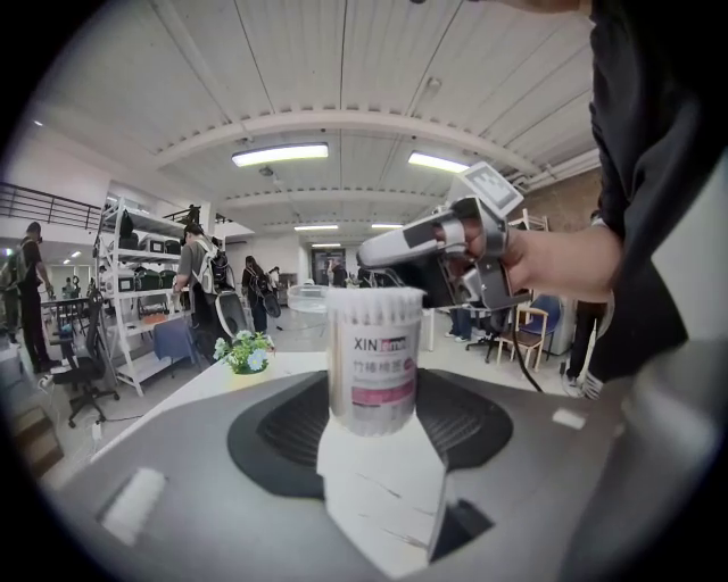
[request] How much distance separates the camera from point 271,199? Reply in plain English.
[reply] The camera is 310cm from point 271,199.
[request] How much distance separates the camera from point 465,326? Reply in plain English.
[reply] The camera is 241cm from point 465,326.
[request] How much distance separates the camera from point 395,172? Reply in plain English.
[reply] The camera is 262cm from point 395,172.
